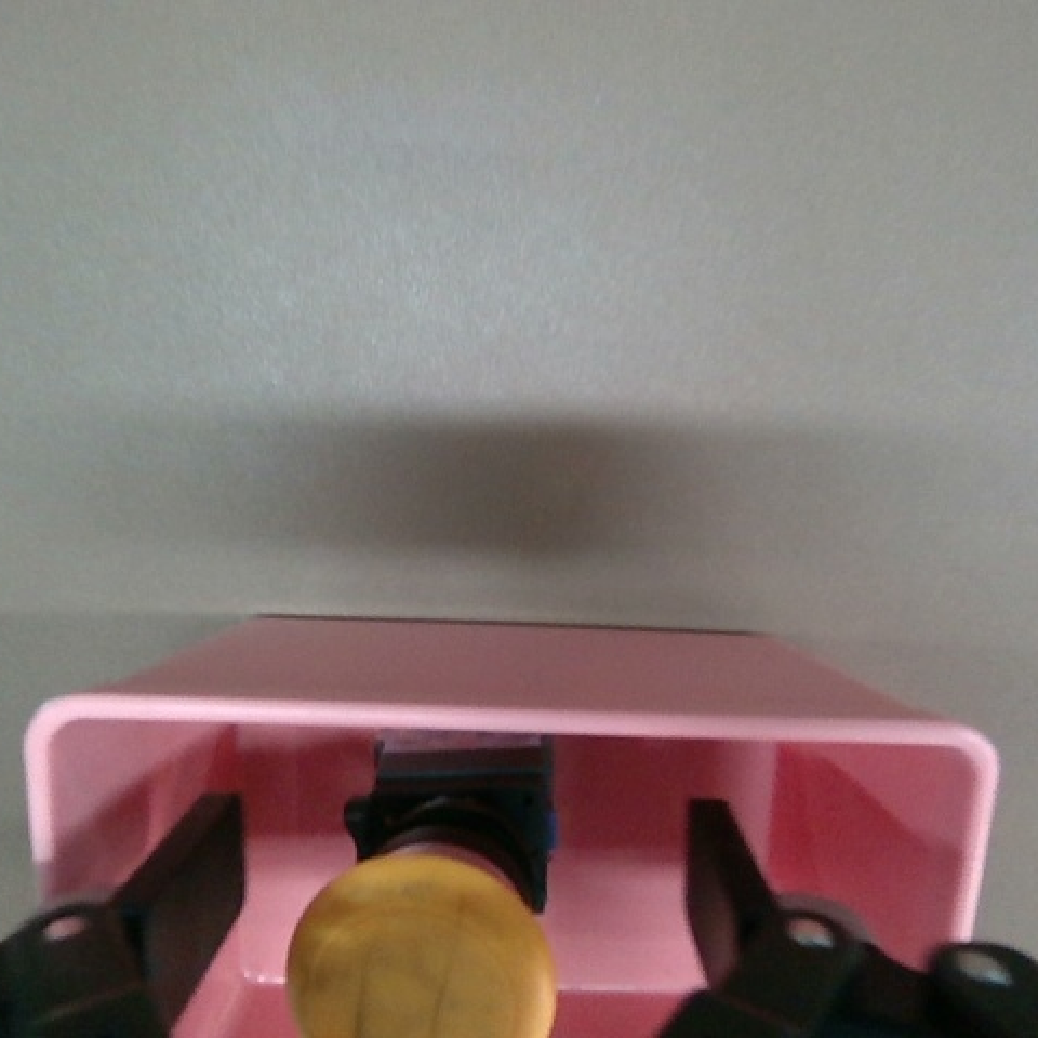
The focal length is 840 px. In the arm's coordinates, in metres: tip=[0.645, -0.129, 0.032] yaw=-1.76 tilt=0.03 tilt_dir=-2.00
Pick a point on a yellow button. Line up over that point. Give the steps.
Yellow button: at (418, 963)
Spot straight below the gripper: (471, 826)
Offset right in the picture ≈ -0.006 m
Offset up in the picture ≈ 0.005 m (measured parallel to the ground, though from here the point appears below the landing spot)
Picture right, in the arm's axes = (cos(yaw), sin(yaw)) = (cos(-1.76), sin(-1.76)) = (-0.188, -0.982)
Picture up, in the arm's axes = (-sin(yaw), cos(yaw)) = (0.982, -0.188)
Move = offset right × picture right + offset up × picture up = -0.006 × (-0.188, -0.982) + 0.005 × (0.982, -0.188) = (0.006, 0.005) m
Target = tip + move = (0.645, -0.129) + (0.006, 0.005) = (0.651, -0.124) m
Distance to move = √(0.006² + 0.005²) = 0.008 m
Lined up already (within 0.02 m)? 0.008 < 0.02, so yes
